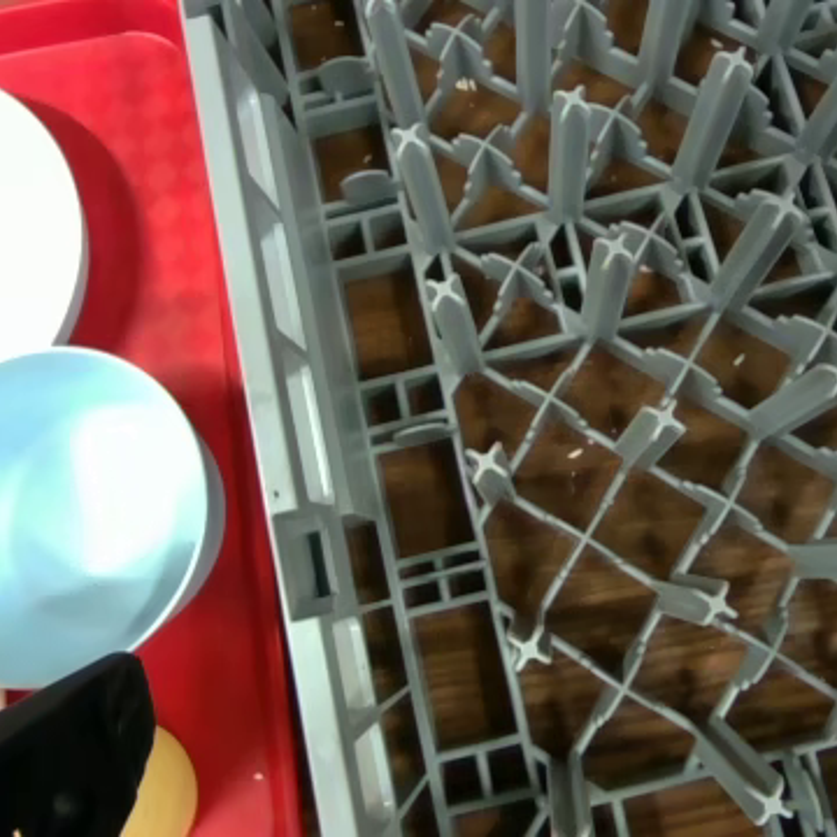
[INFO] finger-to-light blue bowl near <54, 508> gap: 10.9 in
